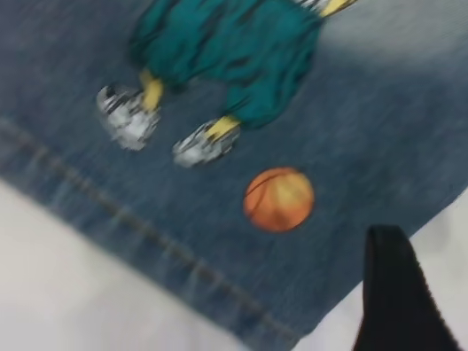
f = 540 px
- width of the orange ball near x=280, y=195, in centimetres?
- Approx. 3.0 centimetres.
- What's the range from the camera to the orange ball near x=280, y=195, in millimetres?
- Approx. 224 millimetres.
